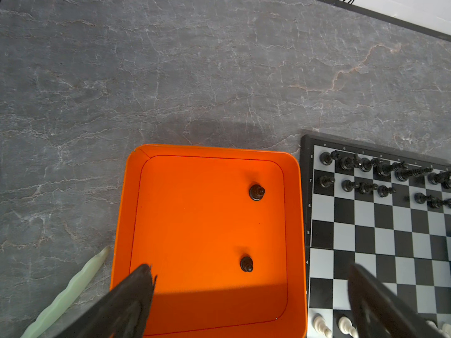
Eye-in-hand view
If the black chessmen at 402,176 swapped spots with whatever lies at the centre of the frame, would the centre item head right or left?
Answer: right
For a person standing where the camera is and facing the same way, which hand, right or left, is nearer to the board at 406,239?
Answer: right
